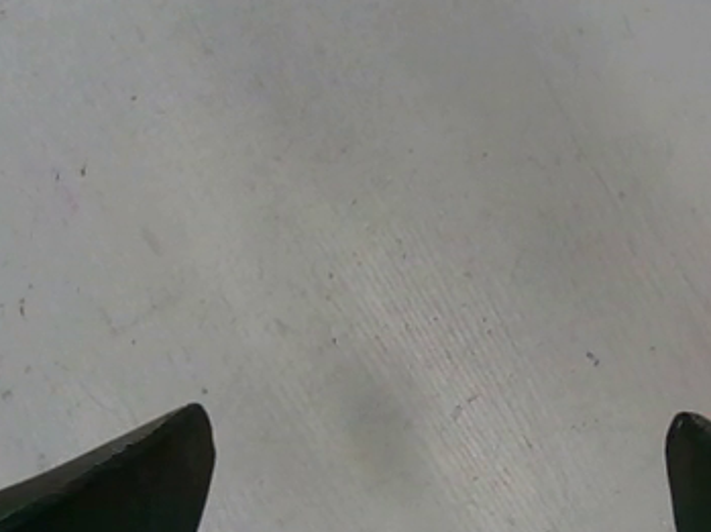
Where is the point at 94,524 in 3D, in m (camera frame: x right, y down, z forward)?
(-0.034, 0.034, 0.107)

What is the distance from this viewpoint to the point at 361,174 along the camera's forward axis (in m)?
0.331

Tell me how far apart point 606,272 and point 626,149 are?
2.13 inches

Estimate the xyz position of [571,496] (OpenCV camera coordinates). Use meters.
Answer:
(0.090, 0.096, 0.318)

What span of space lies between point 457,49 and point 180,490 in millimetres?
250

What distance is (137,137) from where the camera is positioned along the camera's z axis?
12.97 inches

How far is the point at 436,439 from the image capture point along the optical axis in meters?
0.319

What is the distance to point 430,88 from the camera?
0.337 m

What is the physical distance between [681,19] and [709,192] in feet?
0.255

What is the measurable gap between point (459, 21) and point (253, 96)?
9.1 centimetres

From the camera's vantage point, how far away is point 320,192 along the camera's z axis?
0.329m

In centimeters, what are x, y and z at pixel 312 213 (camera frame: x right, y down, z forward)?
(-1.6, -2.1, 32.8)

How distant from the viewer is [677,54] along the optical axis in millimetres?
343

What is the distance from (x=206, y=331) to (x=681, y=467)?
0.220 metres

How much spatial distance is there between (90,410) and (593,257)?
0.210m

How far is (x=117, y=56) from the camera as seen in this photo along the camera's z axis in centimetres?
33.3

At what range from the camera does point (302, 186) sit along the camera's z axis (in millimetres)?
329

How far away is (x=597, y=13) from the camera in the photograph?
13.54 inches
